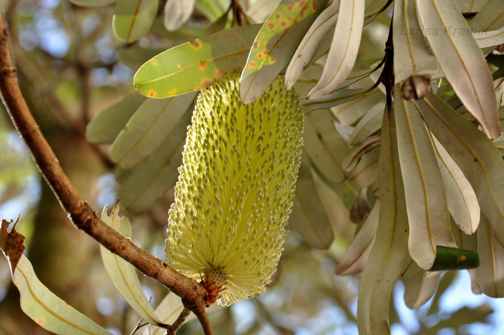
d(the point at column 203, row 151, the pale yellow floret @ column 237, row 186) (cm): 2.7
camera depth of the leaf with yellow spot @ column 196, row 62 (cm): 28.2
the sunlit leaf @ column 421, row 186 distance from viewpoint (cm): 25.9
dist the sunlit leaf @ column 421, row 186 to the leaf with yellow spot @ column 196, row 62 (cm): 13.8
